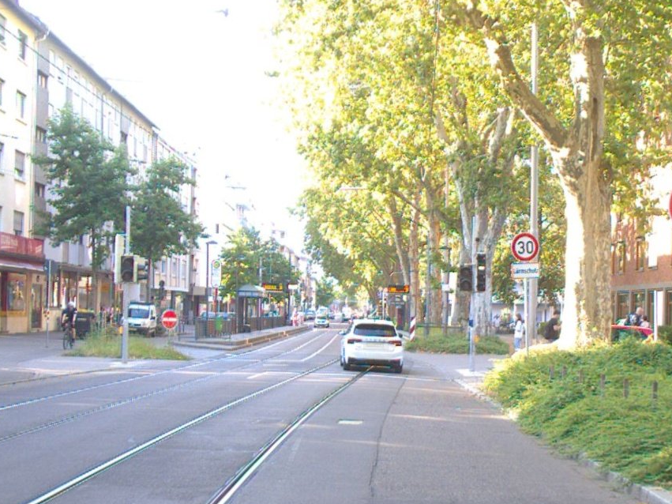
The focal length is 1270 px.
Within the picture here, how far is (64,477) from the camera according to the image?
1191 centimetres

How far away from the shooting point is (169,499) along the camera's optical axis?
1063cm

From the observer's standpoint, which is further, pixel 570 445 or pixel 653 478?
pixel 570 445

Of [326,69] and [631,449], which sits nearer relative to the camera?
[631,449]

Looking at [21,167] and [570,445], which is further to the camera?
[21,167]

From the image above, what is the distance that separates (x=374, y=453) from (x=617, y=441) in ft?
9.11

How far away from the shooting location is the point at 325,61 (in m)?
28.9

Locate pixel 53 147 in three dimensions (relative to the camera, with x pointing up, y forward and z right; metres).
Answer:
(5.39, 70.59, -15.32)

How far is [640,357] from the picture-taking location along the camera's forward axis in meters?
22.5

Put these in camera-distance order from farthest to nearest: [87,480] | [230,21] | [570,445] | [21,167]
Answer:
[21,167] > [230,21] > [570,445] > [87,480]

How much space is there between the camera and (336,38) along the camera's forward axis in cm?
2671

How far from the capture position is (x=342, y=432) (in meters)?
16.9

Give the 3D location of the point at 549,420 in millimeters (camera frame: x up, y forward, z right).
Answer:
(-2346, 18451, 3116)

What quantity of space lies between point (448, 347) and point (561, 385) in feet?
104

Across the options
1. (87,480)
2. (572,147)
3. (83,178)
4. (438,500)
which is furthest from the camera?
(83,178)

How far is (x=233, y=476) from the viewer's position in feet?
39.9

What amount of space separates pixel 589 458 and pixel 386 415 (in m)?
6.08

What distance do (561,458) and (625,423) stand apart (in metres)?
1.23

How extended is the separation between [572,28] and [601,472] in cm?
1706

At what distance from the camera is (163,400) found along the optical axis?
22.0m

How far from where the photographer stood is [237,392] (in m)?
24.8

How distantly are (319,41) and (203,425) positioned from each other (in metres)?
11.6

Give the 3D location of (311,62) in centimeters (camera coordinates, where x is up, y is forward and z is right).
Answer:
(456, 3263, -60)
